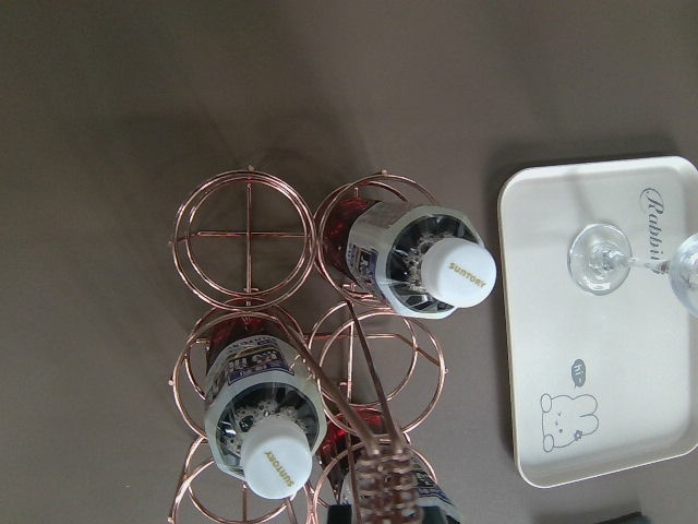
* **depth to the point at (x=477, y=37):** 45 cm
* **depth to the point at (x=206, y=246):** 42 cm
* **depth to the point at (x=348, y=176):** 44 cm
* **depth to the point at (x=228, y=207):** 42 cm
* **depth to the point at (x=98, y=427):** 41 cm
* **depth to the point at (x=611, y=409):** 51 cm
